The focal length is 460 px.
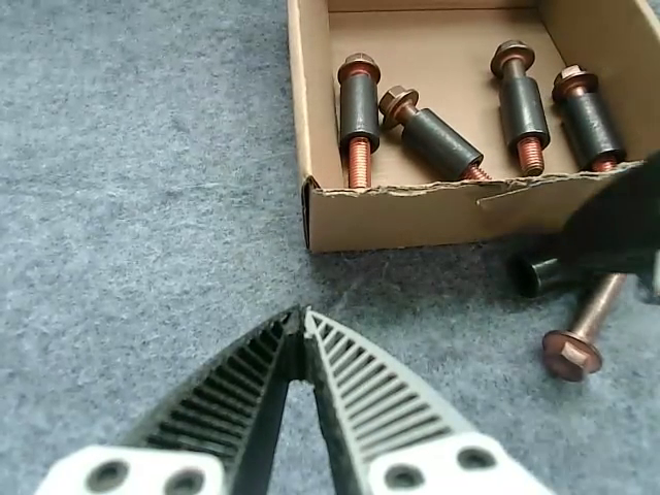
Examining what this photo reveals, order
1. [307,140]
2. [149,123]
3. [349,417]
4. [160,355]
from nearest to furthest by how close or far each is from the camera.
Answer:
[349,417], [307,140], [160,355], [149,123]

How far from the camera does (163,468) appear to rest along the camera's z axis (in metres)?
0.073

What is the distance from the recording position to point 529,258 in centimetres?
18.1

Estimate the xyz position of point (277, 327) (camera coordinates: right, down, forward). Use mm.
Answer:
(-14, 21, 122)

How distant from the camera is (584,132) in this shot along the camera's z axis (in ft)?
0.698

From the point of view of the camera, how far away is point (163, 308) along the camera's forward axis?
0.600ft

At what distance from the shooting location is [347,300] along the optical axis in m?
0.186

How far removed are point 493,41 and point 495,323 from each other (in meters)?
0.162

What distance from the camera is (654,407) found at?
0.556 ft

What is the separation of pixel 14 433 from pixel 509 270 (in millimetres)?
195

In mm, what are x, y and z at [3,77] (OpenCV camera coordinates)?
(-168, -88, 239)

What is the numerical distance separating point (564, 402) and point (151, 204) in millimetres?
184

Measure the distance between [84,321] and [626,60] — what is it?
255mm

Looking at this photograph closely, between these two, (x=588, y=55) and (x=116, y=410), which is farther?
(x=588, y=55)

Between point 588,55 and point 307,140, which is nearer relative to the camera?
point 307,140

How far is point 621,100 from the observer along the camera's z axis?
0.213 metres

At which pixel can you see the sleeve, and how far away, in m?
[541, 273], 0.177 m

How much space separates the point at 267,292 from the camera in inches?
7.36
